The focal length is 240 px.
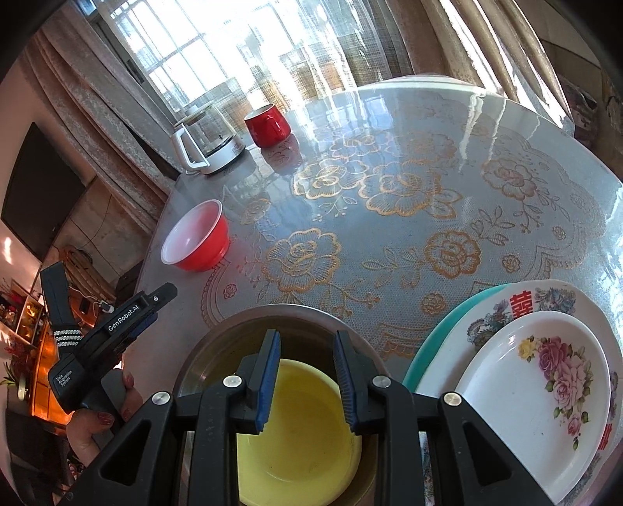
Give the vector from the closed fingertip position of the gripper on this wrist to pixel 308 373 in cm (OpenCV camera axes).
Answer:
(0.1, 3.1, 1.9)

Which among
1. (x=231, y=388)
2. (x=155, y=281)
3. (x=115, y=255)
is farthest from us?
(x=115, y=255)

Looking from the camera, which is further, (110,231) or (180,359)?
(110,231)

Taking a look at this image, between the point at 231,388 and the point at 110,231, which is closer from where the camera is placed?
the point at 231,388

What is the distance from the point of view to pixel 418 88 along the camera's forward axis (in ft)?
1.50

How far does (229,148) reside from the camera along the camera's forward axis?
49.6 centimetres

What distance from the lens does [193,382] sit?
170 mm

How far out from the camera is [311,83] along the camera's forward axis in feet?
2.46

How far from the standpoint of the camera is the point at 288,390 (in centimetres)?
17.1

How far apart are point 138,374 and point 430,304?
15.07 inches

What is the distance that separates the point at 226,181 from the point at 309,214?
0.907 feet

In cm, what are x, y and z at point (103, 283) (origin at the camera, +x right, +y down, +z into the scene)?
(-146.0, 8.6, 126.4)

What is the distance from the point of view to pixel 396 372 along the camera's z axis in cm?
16.3

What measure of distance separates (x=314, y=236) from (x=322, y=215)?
0.04 metres

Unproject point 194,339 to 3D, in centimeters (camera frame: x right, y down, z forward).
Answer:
(-13.5, 8.2, 26.0)

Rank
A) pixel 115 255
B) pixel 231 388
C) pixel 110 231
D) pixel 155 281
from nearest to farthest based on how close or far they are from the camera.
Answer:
pixel 231 388, pixel 155 281, pixel 110 231, pixel 115 255

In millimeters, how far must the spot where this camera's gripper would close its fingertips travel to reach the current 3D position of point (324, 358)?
46

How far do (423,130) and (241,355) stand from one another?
1.418 ft

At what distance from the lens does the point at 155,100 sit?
63.7 cm

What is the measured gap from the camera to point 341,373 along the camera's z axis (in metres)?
0.09

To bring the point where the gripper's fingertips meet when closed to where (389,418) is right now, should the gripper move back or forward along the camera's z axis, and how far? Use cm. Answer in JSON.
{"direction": "back", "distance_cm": 7.2}

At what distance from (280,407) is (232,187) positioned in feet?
1.35

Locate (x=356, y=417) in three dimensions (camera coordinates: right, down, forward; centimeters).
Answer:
(1.6, 4.6, 6.4)

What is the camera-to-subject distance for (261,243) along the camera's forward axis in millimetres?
307

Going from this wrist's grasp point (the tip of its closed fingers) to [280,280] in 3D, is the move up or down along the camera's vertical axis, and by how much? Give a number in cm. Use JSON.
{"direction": "up", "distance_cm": 2.7}

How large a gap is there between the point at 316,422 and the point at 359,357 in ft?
0.34

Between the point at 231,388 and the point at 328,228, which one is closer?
the point at 231,388
